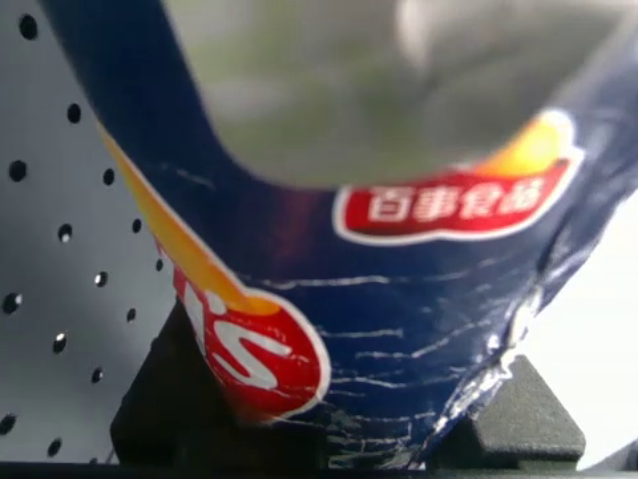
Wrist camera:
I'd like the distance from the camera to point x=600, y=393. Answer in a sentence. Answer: In this image, the depth of point x=600, y=393 is roughly 242mm.
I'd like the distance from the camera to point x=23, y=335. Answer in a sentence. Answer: In this image, the depth of point x=23, y=335 is roughly 110mm.
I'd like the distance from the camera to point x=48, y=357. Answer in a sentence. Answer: In this image, the depth of point x=48, y=357 is roughly 119mm.
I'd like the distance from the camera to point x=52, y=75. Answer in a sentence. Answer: In this image, the depth of point x=52, y=75 is roughly 109mm.
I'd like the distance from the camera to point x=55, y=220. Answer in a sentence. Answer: In this image, the depth of point x=55, y=220 is roughly 115mm.
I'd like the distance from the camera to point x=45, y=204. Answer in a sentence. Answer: In this image, the depth of point x=45, y=204 is roughly 111mm.
